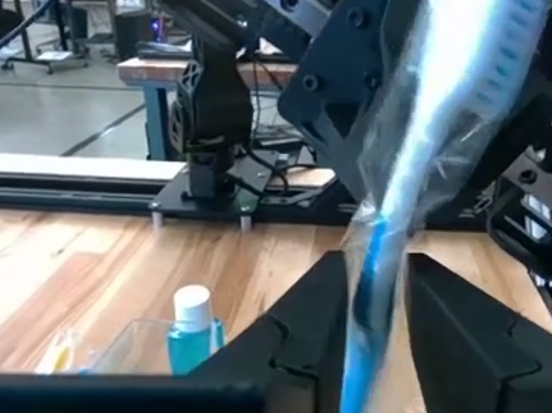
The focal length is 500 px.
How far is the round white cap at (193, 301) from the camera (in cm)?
30.4
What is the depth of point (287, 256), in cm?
53.1
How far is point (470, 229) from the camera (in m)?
0.583
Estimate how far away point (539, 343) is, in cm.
6.6
